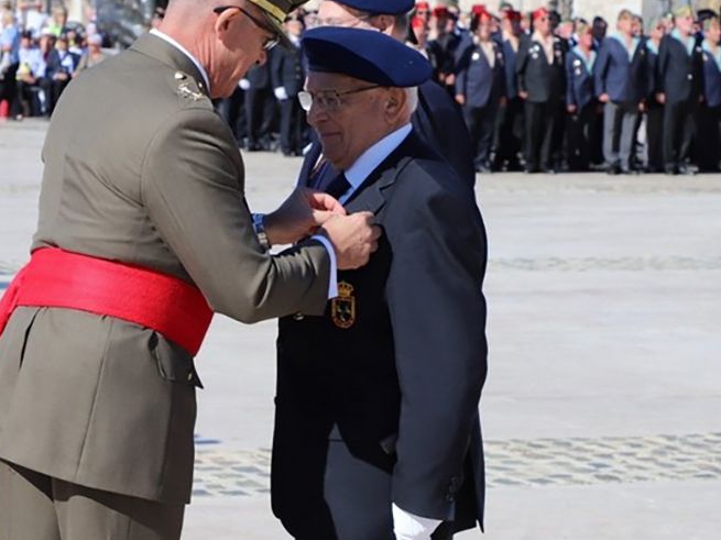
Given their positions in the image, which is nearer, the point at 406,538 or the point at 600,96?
the point at 406,538

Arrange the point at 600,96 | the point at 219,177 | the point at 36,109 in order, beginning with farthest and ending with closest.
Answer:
the point at 36,109
the point at 600,96
the point at 219,177

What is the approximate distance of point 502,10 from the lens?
93.9 ft

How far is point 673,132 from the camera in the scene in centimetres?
2740

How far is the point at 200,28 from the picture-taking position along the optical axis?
4783 millimetres

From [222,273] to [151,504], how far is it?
56 centimetres

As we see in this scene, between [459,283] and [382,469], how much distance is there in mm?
449

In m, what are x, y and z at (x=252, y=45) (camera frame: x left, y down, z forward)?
(0.23, -0.48, 4.82)

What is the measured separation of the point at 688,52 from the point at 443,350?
22859 millimetres

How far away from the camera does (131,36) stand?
93.2ft

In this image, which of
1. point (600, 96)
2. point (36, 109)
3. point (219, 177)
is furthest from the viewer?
point (36, 109)

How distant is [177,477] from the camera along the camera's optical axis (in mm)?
4823

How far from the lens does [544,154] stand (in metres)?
26.8

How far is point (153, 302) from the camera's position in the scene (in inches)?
186

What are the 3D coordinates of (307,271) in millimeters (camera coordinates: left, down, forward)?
(110, 2, 4734)

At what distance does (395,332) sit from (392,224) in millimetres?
238

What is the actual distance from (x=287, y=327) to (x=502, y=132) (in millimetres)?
22250

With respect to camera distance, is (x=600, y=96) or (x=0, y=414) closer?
(x=0, y=414)

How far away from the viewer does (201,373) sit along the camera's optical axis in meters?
11.5

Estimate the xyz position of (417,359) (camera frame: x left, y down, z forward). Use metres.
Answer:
(-0.12, 0.19, 4.91)

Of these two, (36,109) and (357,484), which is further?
(36,109)

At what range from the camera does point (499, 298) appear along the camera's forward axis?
14.6 meters

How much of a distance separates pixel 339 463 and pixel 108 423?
1.92 feet
